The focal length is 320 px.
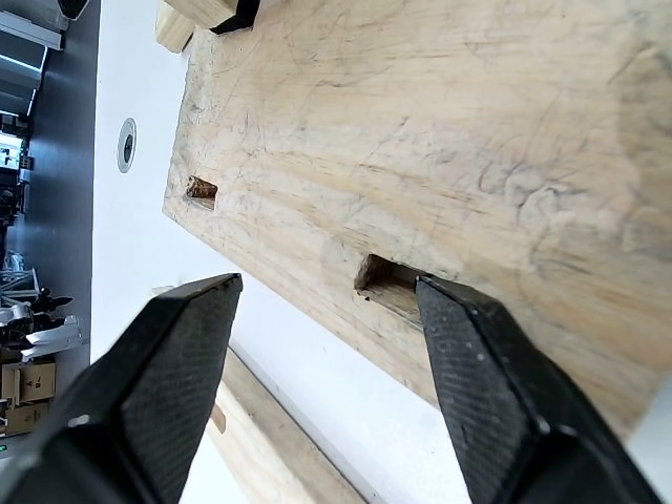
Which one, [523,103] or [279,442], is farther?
[279,442]

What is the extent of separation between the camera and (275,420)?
154 mm

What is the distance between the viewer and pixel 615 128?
73 mm

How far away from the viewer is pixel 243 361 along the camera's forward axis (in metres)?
0.188

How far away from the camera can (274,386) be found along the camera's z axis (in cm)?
16.9

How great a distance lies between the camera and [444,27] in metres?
0.098

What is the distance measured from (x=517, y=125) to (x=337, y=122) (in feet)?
0.203

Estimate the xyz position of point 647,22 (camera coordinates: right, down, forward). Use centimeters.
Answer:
(7.0, -5.5, 6.8)

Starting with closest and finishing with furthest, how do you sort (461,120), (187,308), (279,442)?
(187,308), (461,120), (279,442)

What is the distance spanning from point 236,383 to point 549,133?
168 mm

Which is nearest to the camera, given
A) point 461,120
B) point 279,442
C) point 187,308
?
point 187,308

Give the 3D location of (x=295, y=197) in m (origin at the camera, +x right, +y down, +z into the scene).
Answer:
(-0.018, -0.031, 0.136)

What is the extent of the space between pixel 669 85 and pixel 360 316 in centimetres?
9.5

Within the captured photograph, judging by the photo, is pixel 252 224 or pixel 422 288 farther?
pixel 252 224

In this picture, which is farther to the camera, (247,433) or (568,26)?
(247,433)

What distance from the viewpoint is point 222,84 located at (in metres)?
0.178

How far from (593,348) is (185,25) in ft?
0.996

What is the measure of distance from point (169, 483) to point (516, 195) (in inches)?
4.01

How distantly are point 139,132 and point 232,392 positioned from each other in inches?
11.55

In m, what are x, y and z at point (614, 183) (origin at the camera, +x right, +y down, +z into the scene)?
(0.063, -0.019, 0.071)

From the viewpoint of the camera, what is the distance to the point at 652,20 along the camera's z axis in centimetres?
6.8

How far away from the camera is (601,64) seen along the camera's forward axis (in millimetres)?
74

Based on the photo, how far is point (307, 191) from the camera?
13.1cm
